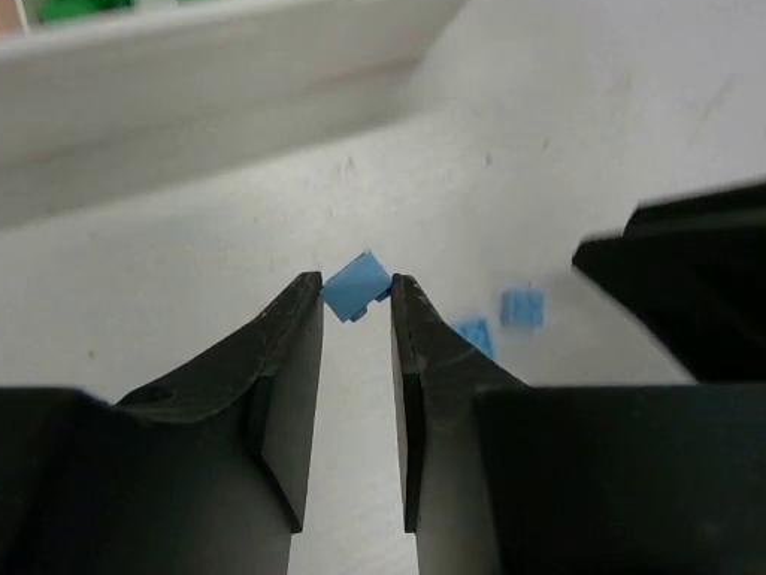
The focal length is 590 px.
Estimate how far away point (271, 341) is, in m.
0.099
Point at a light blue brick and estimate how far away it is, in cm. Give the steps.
Position in the image: (363, 283)
Edge pixels: (331, 309), (382, 268)
Apparent size = sqrt((382 - 331)^2 + (309 - 268)^2) = 65 px
Physical size: about 1.6 cm
Distance from the camera = focal length * physical size / apparent size = 590 * 1.6 / 65 = 14.5 cm
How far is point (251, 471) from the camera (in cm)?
7.5
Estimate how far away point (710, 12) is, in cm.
33.2
